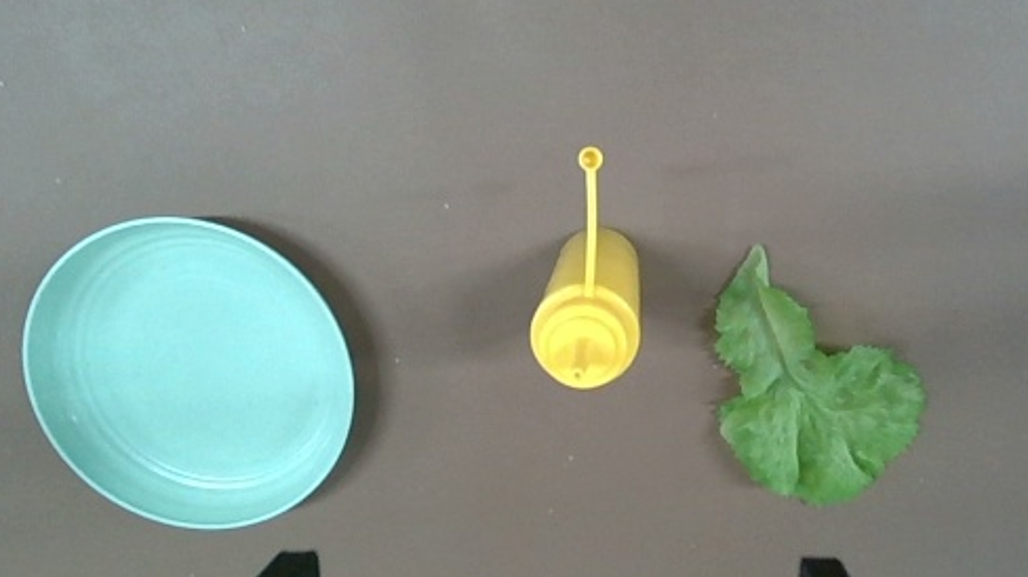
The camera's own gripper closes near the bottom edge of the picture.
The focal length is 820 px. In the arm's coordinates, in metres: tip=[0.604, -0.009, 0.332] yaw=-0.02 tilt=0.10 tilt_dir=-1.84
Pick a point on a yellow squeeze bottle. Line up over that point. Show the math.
Yellow squeeze bottle: pixel (584, 327)
Going straight down, the gripper lands at: (600, 333)
Error right in the image ≈ -0.007 m
Error up in the image ≈ 0.002 m
Image right, in the arm's axes = (cos(yaw), sin(yaw)) = (cos(-0.02), sin(-0.02)) = (1.000, -0.020)
Image up, in the arm's axes = (-sin(yaw), cos(yaw)) = (0.020, 1.000)
Move = error right * image right + error up * image up = -0.007 * (1.000, -0.020) + 0.002 * (0.020, 1.000) = (-0.007, 0.002) m
New position = tip + move = (0.604, -0.009) + (-0.007, 0.002) = (0.597, -0.007) m
Distance to move = sqrt((-0.007)^2 + 0.002^2) = 0.007 m
Lined up already (within 0.02 m)? 0.007 < 0.02, so yes
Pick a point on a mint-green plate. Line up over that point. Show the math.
Mint-green plate: pixel (190, 369)
Going straight down, the gripper lands at: (600, 333)
Error right in the image ≈ -0.261 m
Error up in the image ≈ -0.064 m
Image right, in the arm's axes = (cos(yaw), sin(yaw)) = (cos(-0.02), sin(-0.02)) = (1.000, -0.020)
Image up, in the arm's axes = (-sin(yaw), cos(yaw)) = (0.020, 1.000)
Move = error right * image right + error up * image up = -0.261 * (1.000, -0.020) + (-0.064) * (0.020, 1.000) = (-0.262, -0.059) m
New position = tip + move = (0.604, -0.009) + (-0.262, -0.059) = (0.342, -0.068) m
Distance to move = sqrt((-0.262)^2 + (-0.059)^2) = 0.269 m
Lined up already (within 0.02 m)? 0.269 >= 0.02, so no
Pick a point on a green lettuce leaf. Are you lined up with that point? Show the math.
Green lettuce leaf: pixel (818, 422)
Going straight down, the gripper lands at: (600, 333)
Error right in the image ≈ 0.127 m
Error up in the image ≈ -0.098 m
Image right, in the arm's axes = (cos(yaw), sin(yaw)) = (cos(-0.02), sin(-0.02)) = (1.000, -0.020)
Image up, in the arm's axes = (-sin(yaw), cos(yaw)) = (0.020, 1.000)
Move = error right * image right + error up * image up = 0.127 * (1.000, -0.020) + (-0.098) * (0.020, 1.000) = (0.125, -0.101) m
New position = tip + move = (0.604, -0.009) + (0.125, -0.101) = (0.729, -0.110) m
Distance to move = sqrt(0.125^2 + (-0.101)^2) = 0.161 m
Lined up (within 0.02 m)? 0.161 >= 0.02, so no
